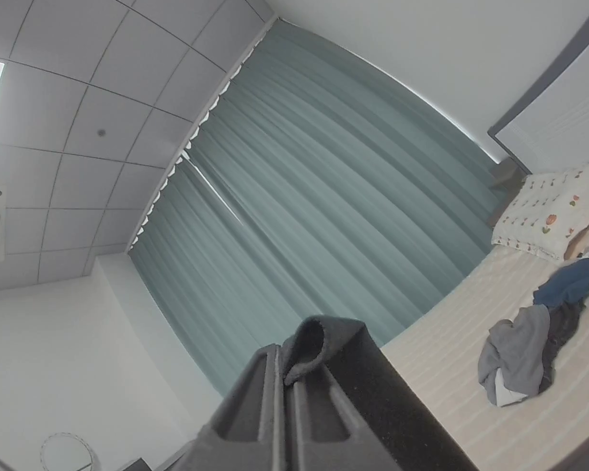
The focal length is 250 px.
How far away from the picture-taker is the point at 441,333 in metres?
1.022

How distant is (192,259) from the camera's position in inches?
96.65

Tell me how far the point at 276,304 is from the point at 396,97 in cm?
190.6

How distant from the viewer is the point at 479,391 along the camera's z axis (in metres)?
0.547

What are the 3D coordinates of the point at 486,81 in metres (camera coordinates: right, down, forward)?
(0.877, -0.665, 0.829)

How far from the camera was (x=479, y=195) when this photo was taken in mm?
1458

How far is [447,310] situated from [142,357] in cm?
284.2

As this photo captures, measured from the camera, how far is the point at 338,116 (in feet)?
5.811

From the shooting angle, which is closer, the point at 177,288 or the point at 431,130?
the point at 431,130

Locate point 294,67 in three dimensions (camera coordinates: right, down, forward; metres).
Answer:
(0.014, -1.440, 1.862)

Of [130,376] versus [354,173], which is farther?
[130,376]

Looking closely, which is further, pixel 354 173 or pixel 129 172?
pixel 129 172

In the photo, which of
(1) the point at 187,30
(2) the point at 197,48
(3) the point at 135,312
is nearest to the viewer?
(1) the point at 187,30

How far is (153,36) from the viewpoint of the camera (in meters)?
1.290

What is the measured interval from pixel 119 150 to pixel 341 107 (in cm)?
195.4

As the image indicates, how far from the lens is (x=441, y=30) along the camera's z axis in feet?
2.498

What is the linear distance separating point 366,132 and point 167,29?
1.686m

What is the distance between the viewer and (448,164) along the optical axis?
152.0 centimetres

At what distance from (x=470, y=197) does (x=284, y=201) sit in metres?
1.380

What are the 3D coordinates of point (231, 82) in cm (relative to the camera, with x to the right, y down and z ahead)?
(-60.0, -149.2, 211.0)

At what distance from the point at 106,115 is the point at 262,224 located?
1.590 meters

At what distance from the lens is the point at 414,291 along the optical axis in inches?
65.81

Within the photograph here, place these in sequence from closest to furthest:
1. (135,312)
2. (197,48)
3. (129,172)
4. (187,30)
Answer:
(187,30) < (197,48) < (129,172) < (135,312)
